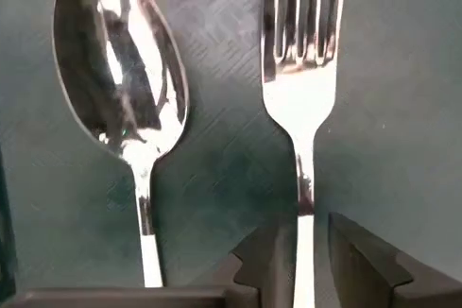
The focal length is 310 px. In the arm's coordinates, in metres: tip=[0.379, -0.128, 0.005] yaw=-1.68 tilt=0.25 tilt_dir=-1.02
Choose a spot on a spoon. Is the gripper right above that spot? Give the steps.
Spoon: pixel (122, 77)
Where the gripper would land: (299, 220)
Error right in the image: about -0.056 m
Error up in the image: about 0.051 m
Image right, in the arm's axes = (cos(yaw), sin(yaw)) = (cos(-1.68), sin(-1.68)) = (-0.109, -0.994)
Image up, in the arm's axes = (-sin(yaw), cos(yaw)) = (0.994, -0.109)
Move = error right * image right + error up * image up = -0.056 * (-0.109, -0.994) + 0.051 * (0.994, -0.109) = (0.057, 0.050) m
Target = tip + move = (0.379, -0.128) + (0.057, 0.050) = (0.436, -0.078) m
Distance to move = sqrt(0.057^2 + 0.050^2) = 0.076 m
Lined up (within 0.02 m)? 0.076 >= 0.02, so no
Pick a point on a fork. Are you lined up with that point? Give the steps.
Fork: pixel (299, 57)
Where the gripper would land: (299, 220)
Error right in the image: about 0.000 m
Error up in the image: about 0.058 m
Image right, in the arm's axes = (cos(yaw), sin(yaw)) = (cos(-1.68), sin(-1.68)) = (-0.109, -0.994)
Image up, in the arm's axes = (-sin(yaw), cos(yaw)) = (0.994, -0.109)
Move = error right * image right + error up * image up = 0.000 * (-0.109, -0.994) + 0.058 * (0.994, -0.109) = (0.058, -0.006) m
Target = tip + move = (0.379, -0.128) + (0.058, -0.006) = (0.437, -0.134) m
Distance to move = sqrt(0.058^2 + (-0.006)^2) = 0.058 m
Lined up (within 0.02 m)? 0.058 >= 0.02, so no
